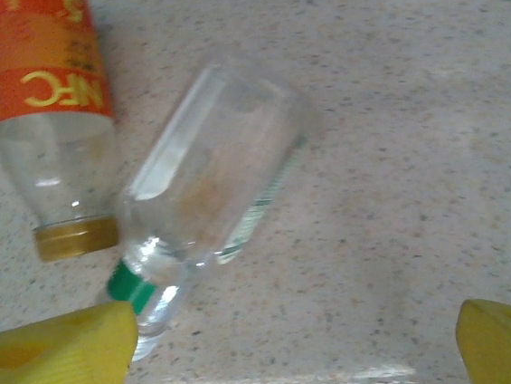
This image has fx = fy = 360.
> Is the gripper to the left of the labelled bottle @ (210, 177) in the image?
No.
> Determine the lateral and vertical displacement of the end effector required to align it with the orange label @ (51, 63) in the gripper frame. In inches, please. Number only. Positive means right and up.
[-4.9, 2.0]
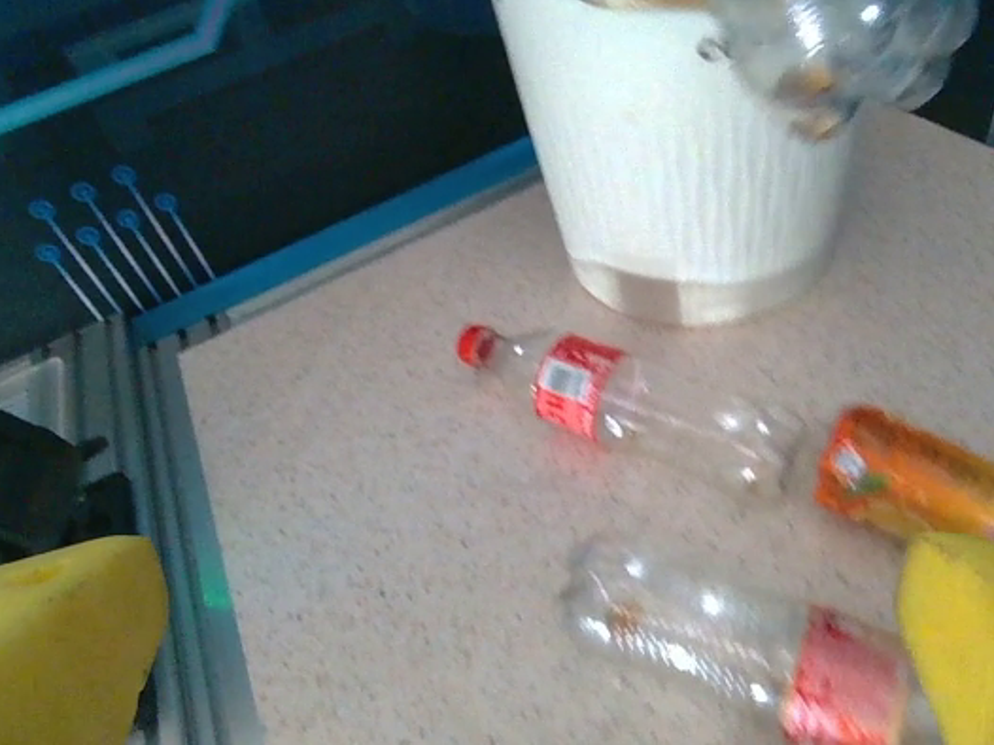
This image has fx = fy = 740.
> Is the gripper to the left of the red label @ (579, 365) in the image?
Yes.
